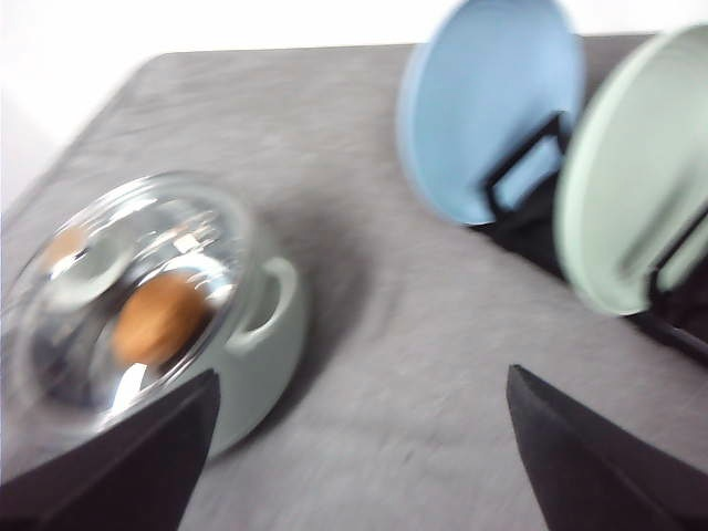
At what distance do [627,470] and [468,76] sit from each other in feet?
1.325

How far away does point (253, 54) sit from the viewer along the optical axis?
849 mm

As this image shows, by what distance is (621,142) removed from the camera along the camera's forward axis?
1.066ft

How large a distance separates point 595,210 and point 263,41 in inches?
27.42

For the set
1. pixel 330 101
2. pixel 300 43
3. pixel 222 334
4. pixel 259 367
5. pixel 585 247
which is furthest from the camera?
pixel 300 43

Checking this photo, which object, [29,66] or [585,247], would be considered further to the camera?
[29,66]

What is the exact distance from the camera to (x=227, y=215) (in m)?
0.441

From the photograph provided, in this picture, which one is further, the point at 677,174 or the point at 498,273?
the point at 498,273

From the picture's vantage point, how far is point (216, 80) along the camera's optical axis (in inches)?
33.08

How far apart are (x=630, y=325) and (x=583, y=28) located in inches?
15.61

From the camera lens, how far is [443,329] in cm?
45.4

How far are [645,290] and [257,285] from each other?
29.0cm

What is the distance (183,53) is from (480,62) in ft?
2.298

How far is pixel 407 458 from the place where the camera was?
0.398 m

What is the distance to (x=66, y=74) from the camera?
1056mm

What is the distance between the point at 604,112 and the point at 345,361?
0.962 ft

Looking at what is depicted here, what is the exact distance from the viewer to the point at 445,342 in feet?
1.462

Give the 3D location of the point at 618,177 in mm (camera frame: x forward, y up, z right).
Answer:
(341, 59, 173)

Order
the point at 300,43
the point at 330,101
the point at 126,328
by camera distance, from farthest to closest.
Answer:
the point at 300,43
the point at 330,101
the point at 126,328

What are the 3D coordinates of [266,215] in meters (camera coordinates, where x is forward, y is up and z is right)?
(0.615, 0.060, -0.120)

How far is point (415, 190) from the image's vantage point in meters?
0.559

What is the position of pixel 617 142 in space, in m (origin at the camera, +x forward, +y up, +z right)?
(0.322, 0.078, 0.163)

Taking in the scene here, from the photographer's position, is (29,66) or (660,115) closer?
(660,115)
